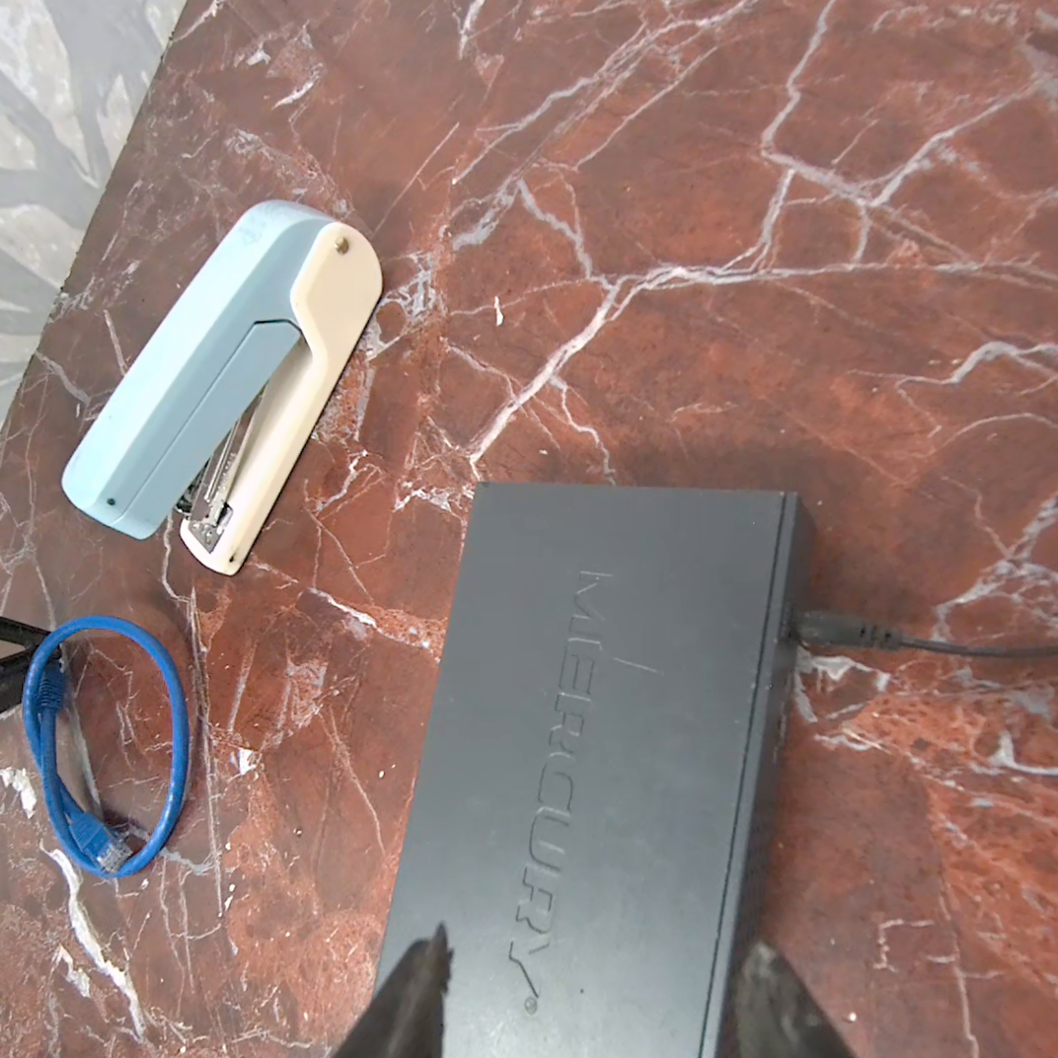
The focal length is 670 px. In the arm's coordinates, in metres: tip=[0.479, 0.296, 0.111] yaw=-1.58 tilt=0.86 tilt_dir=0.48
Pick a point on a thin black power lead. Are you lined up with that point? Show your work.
Thin black power lead: at (827, 629)
Spot straight below the gripper: (726, 898)
Error right in the picture ≈ 0.027 m
Error up in the picture ≈ 0.059 m
Picture right, in the arm's axes = (cos(yaw), sin(yaw)) = (cos(-1.58), sin(-1.58)) = (-0.009, -1.000)
Picture up, in the arm's axes = (-sin(yaw), cos(yaw)) = (1.000, -0.009)
Move = error right · picture right + error up · picture up = 0.027 · (-0.009, -1.000) + 0.059 · (1.000, -0.009) = (0.059, -0.028) m
Target = tip + move = (0.479, 0.296) + (0.059, -0.028) = (0.538, 0.268) m
Length of the move = √(0.059² + (-0.028)²) = 0.065 m
Lined up (within 0.02 m)? 0.065 ≥ 0.02, so no
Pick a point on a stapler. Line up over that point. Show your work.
Stapler: at (195, 440)
Spot straight below the gripper: (726, 898)
Error right in the picture ≈ -0.202 m
Error up in the picture ≈ 0.152 m
Picture right, in the arm's axes = (cos(yaw), sin(yaw)) = (cos(-1.58), sin(-1.58)) = (-0.009, -1.000)
Picture up, in the arm's axes = (-sin(yaw), cos(yaw)) = (1.000, -0.009)
Move = error right · picture right + error up · picture up = -0.202 · (-0.009, -1.000) + 0.152 · (1.000, -0.009) = (0.154, 0.201) m
Target = tip + move = (0.479, 0.296) + (0.154, 0.201) = (0.633, 0.497) m
Length of the move = √(0.154² + 0.201²) = 0.253 m
Lined up to begin with (within 0.02 m)? 0.253 ≥ 0.02, so no
